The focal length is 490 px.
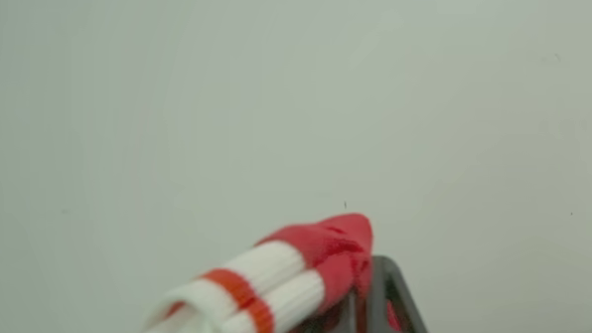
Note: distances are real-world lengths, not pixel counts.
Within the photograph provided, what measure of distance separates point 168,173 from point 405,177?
1.163 feet

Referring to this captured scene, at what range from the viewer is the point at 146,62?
584 millimetres

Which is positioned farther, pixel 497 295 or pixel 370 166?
pixel 497 295

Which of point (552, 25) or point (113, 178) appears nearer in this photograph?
point (113, 178)

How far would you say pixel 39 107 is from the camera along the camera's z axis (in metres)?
0.55

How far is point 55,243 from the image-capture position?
0.56 metres

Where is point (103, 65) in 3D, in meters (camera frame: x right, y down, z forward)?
(-0.207, -0.108, 0.567)

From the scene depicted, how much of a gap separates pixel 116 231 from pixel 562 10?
804 millimetres

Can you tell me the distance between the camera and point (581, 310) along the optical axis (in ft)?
3.23

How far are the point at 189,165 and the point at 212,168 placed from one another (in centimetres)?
2.8

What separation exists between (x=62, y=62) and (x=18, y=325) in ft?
0.96

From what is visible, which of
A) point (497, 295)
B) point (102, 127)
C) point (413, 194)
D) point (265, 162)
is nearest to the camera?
point (102, 127)

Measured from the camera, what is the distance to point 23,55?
53.6 cm

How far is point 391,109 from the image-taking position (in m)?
0.72

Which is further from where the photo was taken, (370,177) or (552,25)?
(552,25)

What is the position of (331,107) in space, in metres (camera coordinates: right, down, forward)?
(0.050, -0.080, 0.683)

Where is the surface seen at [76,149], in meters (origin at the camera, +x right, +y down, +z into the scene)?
(-0.239, -0.017, 0.563)

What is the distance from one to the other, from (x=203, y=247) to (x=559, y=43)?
0.71 metres

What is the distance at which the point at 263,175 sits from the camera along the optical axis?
65.4 centimetres

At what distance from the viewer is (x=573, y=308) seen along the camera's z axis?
97.0 cm

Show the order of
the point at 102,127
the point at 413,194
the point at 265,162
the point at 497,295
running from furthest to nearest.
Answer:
1. the point at 497,295
2. the point at 413,194
3. the point at 265,162
4. the point at 102,127

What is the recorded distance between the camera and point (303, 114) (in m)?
0.67

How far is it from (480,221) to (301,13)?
461 millimetres
